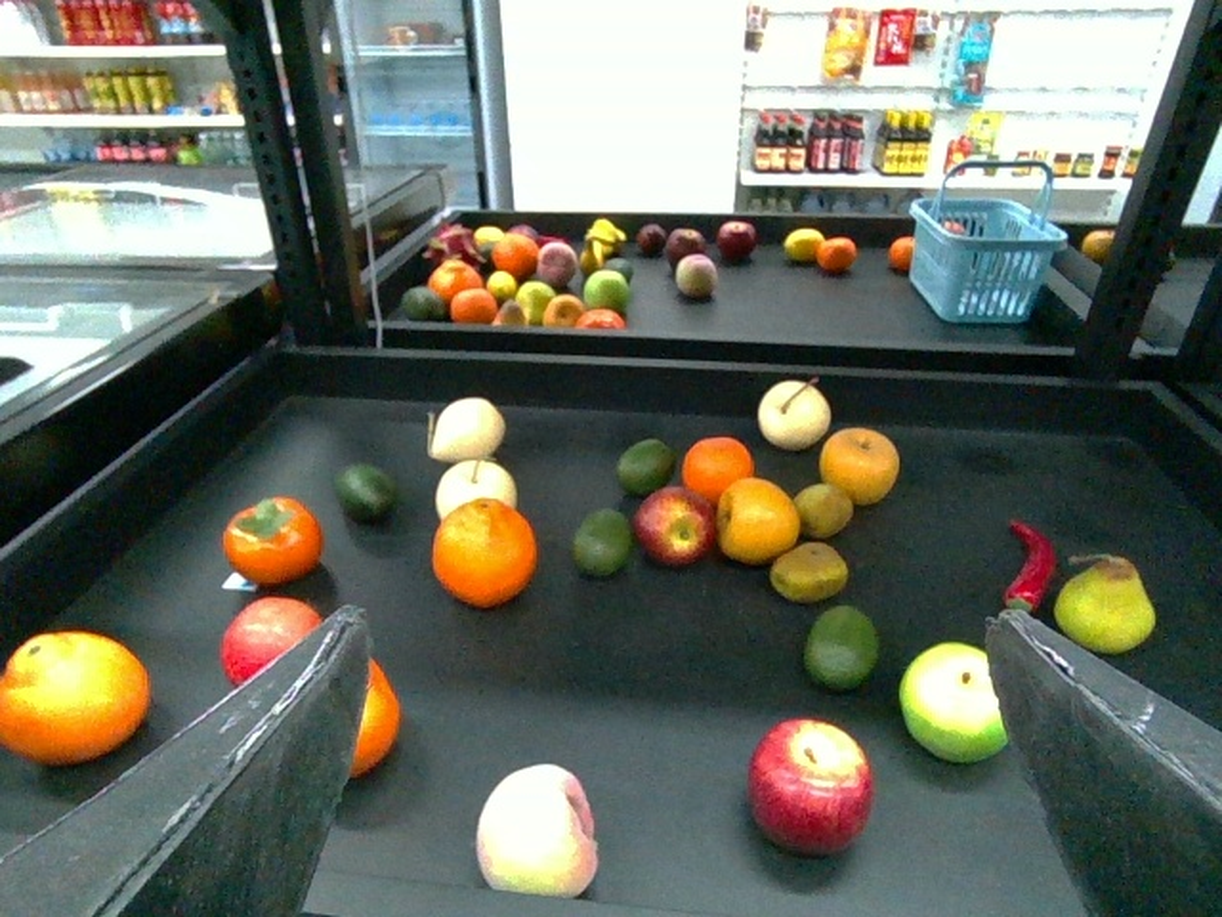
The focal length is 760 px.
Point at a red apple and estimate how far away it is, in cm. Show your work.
Location: (812, 784)
Edges: (811, 719), (811, 854)
Apparent size = 854 − 719 = 135 px
Physical size ≈ 8.6 cm
Depth = focal length × physical size / apparent size = 760 × 8.6 / 135 = 48.4 cm
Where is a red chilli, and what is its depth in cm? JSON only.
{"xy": [1032, 562], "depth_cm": 77.5}
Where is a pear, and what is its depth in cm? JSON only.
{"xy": [1106, 604], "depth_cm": 67.0}
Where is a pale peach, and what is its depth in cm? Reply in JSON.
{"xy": [537, 831], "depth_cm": 46.0}
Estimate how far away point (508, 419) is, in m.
1.04
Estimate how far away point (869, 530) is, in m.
0.85
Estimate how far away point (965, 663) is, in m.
0.59
